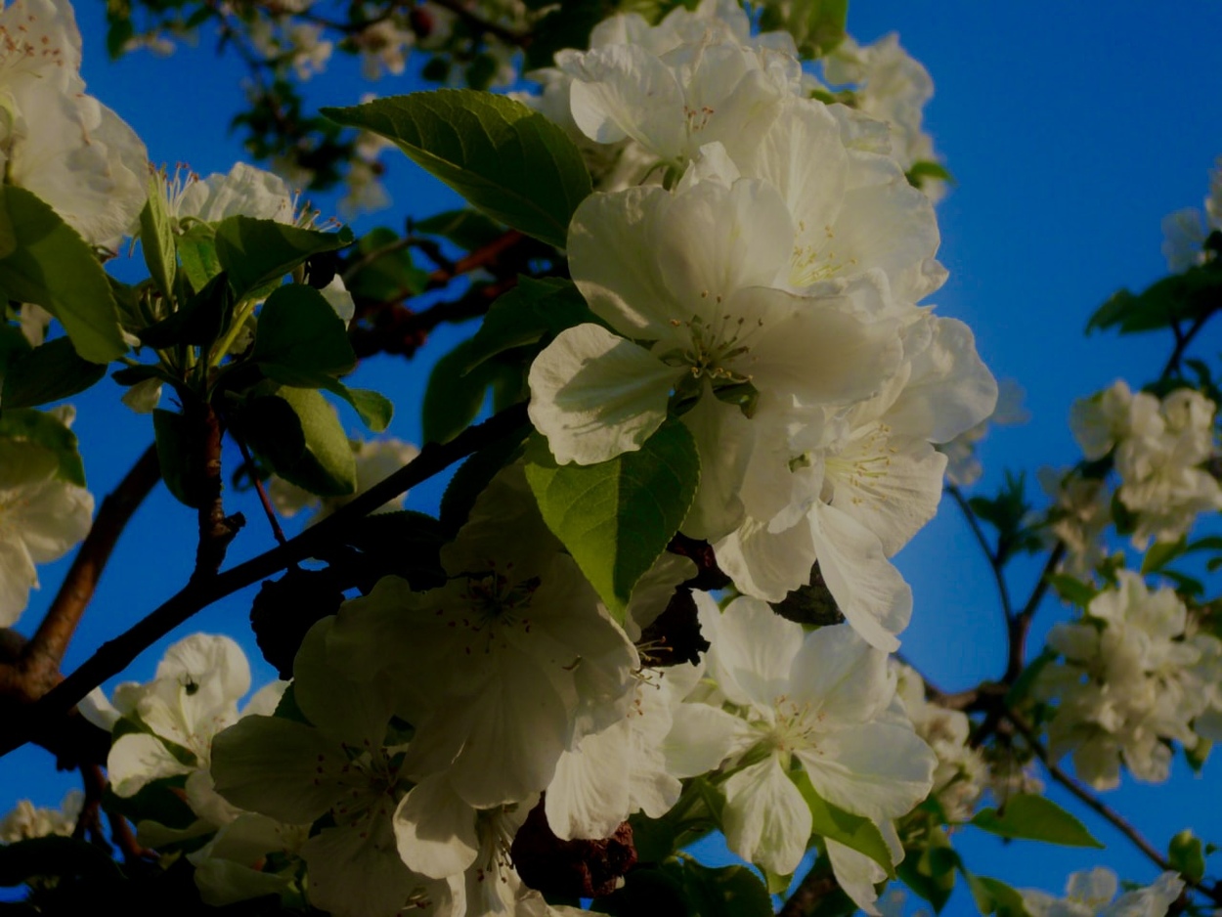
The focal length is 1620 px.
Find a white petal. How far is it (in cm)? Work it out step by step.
Position in the image: (860, 577)
Edges: (819, 503), (898, 647)
Size in pixels = √((898 - 819)² + (647 - 503)²) = 164 px
Actual size ≈ 2.1 cm
Distance = focal length · actual size / size in pixels = 1620 · 2.1 / 164 = 20.7 cm
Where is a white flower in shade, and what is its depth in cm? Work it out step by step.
Position in the image: (702, 334)
Edges: (537, 360), (893, 323)
Size in pixels = √((893 - 537)² + (360 - 323)²) = 358 px
Actual size ≈ 4.2 cm
Distance = focal length · actual size / size in pixels = 1620 · 4.2 / 358 = 19.0 cm
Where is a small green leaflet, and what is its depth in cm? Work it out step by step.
Position in the image: (487, 152)
Edges: (323, 109), (585, 196)
Size in pixels = √((585 - 323)² + (196 - 109)²) = 276 px
Actual size ≈ 3.5 cm
Distance = focal length · actual size / size in pixels = 1620 · 3.5 / 276 = 20.5 cm
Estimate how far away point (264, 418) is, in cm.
22.2
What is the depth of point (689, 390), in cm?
19.6
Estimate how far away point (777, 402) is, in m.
0.19
